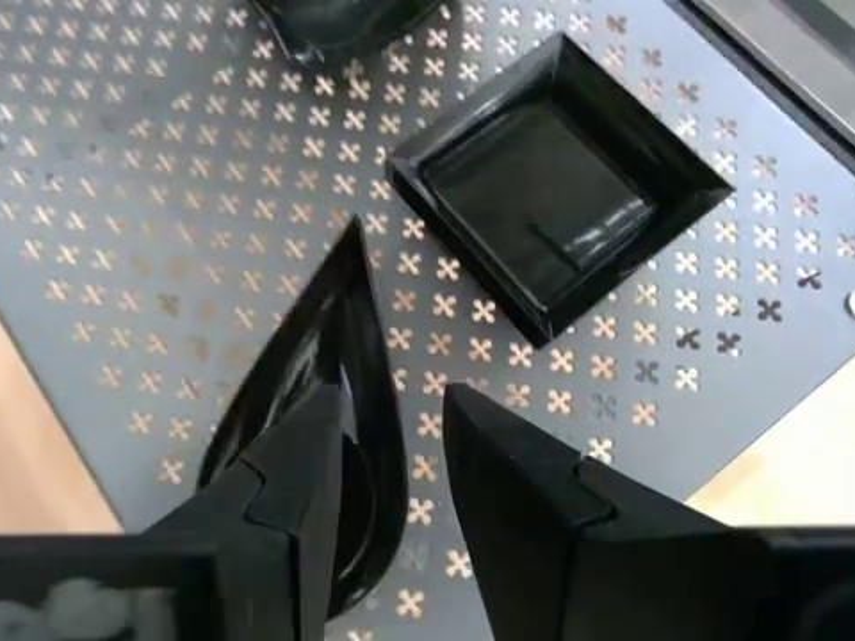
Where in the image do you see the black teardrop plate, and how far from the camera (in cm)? (316, 364), 14.9 cm
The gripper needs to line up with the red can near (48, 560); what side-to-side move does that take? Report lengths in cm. red can not visible
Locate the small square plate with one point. (563, 178)
